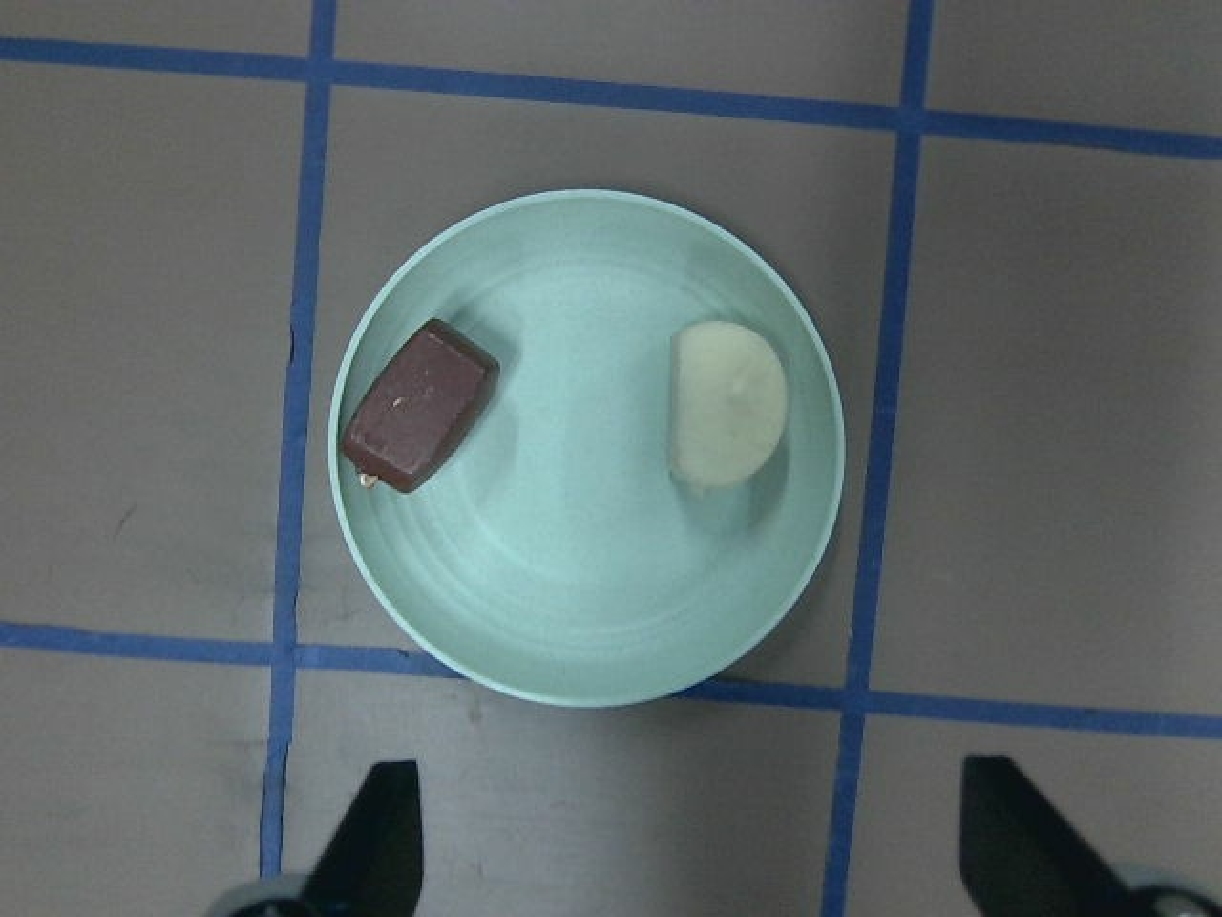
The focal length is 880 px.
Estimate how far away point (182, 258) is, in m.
0.36
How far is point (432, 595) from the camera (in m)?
0.36
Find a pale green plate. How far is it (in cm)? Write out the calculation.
Location: (548, 564)
Edges: (586, 191), (586, 705)
Span in pixels = 705 - 191 = 514 px
True span ≈ 20.0 cm
Distance = focal length * true span / span in pixels = 880 * 20.0 / 514 = 34.2 cm
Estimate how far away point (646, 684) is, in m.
0.35
